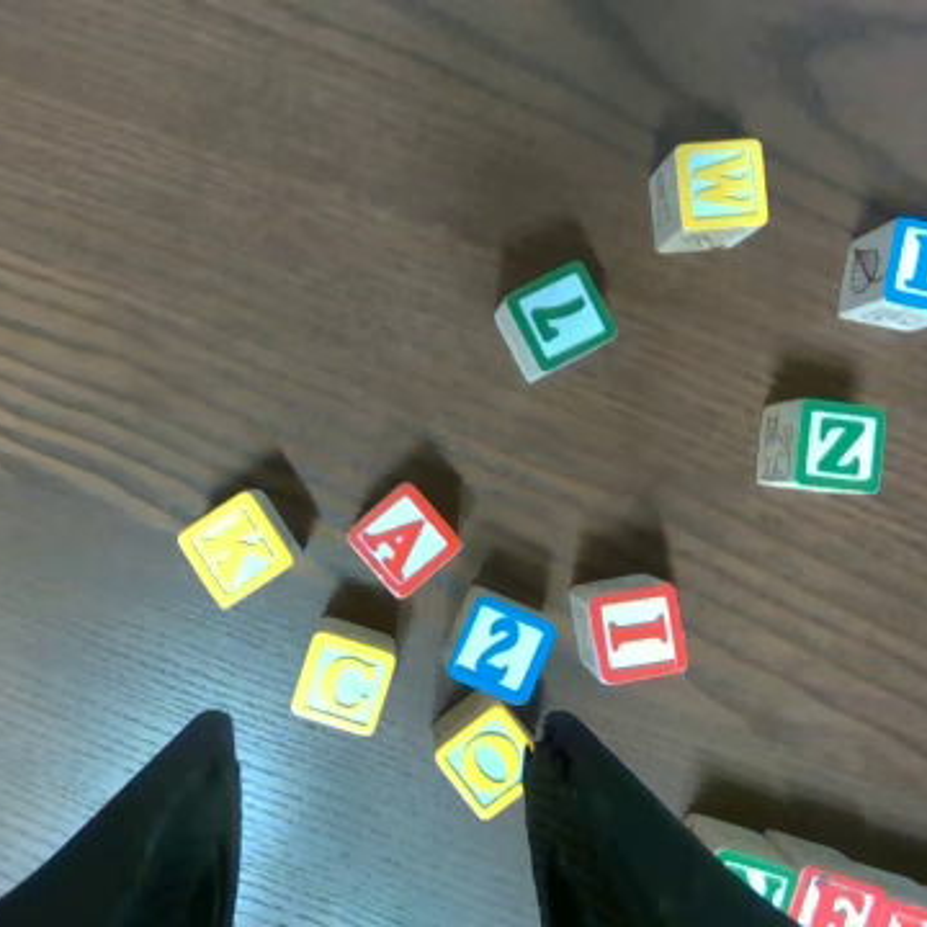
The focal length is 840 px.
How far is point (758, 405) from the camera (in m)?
0.315
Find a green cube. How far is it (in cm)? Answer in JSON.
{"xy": [820, 436], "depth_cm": 28.5}
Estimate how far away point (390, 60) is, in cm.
31.9
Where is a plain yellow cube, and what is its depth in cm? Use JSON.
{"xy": [482, 737], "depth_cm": 28.4}
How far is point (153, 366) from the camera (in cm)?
31.7
